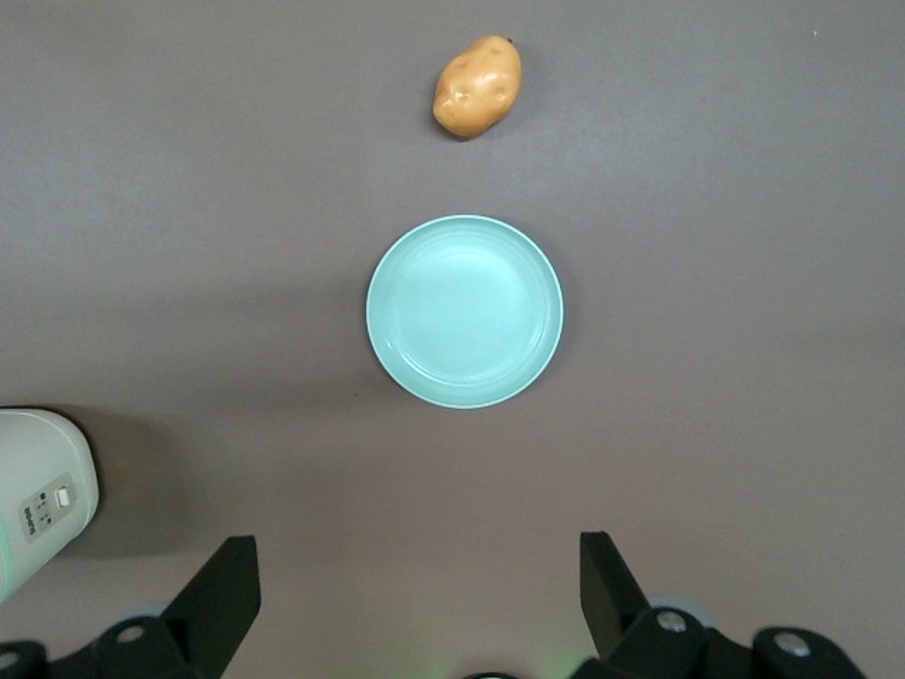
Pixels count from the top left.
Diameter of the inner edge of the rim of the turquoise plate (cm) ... 18.3 cm
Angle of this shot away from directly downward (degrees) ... 13°
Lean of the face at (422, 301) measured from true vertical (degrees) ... 88°
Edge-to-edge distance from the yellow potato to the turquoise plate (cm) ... 7.4 cm
